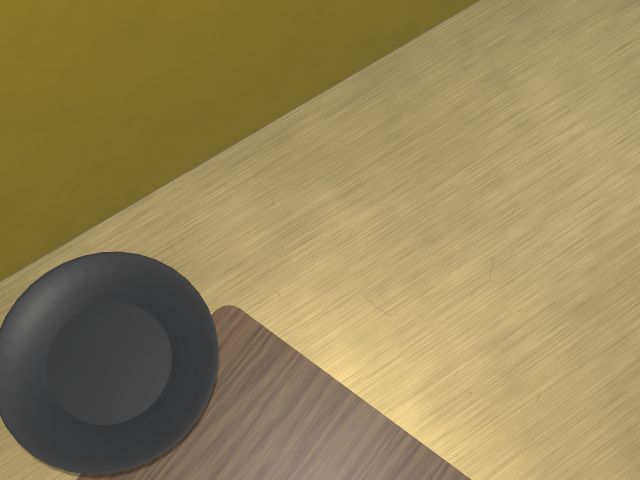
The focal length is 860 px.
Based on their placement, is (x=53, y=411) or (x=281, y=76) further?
(x=281, y=76)

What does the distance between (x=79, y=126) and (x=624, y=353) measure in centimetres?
58.9

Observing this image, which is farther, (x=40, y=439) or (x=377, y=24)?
(x=377, y=24)

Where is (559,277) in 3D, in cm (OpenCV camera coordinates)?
(18.1, 2.8, 64.7)

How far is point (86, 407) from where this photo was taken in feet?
1.982

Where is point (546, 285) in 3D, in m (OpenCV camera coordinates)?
(0.170, 0.034, 0.645)

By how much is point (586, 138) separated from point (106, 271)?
39.0 centimetres

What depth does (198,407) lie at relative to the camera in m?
0.593

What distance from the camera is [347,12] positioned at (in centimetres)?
104.5

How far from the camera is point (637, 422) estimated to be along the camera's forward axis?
1.998ft

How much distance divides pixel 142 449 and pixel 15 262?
556mm

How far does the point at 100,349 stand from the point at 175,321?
57 millimetres

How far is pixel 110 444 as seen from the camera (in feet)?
1.931

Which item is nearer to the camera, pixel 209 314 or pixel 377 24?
pixel 209 314

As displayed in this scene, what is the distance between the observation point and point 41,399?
0.602 m

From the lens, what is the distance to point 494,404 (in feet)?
2.009

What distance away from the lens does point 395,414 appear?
23.98 inches
